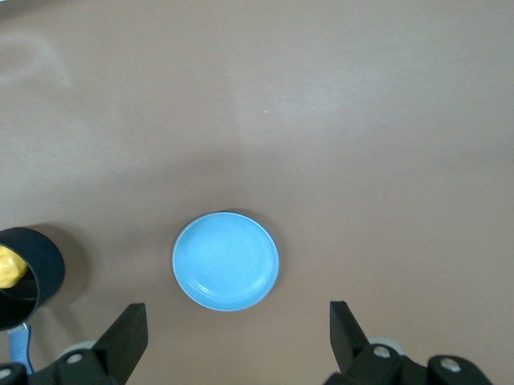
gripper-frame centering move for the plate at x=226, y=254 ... 4.9 cm to the left, 10.8 cm down
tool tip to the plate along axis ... 42.9 cm
